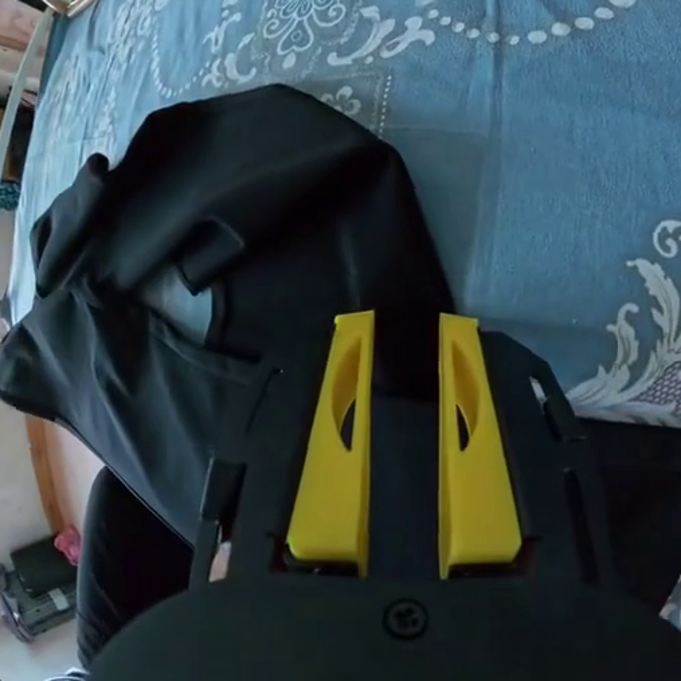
Depth estimate for the spot at [79, 280], please. [mm] Answer in JSON. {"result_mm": 368}
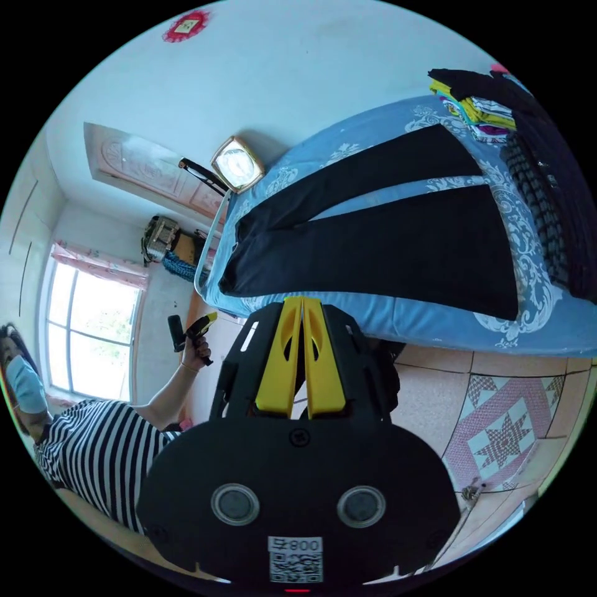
Depth estimate for the spot at [199, 216], please. [mm] Answer in JSON. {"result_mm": 1869}
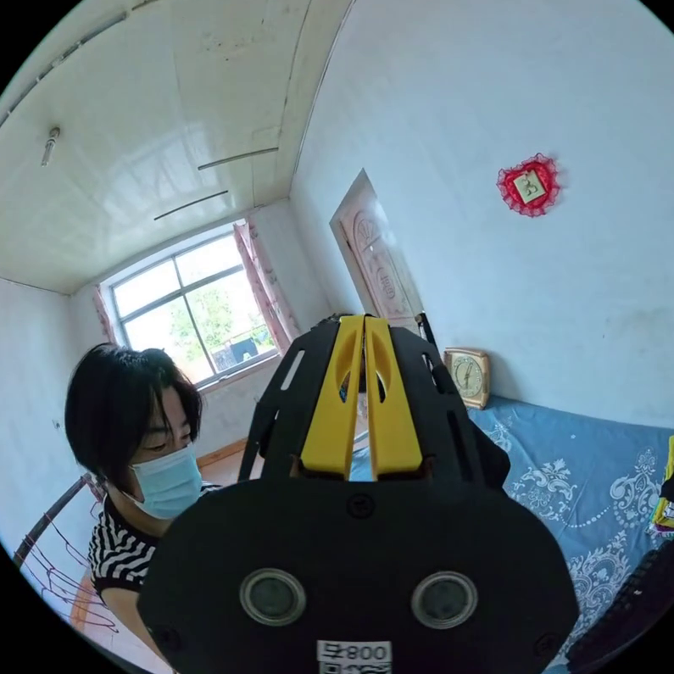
Depth estimate for the spot at [536, 186], please. [mm] Answer in JSON. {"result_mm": 577}
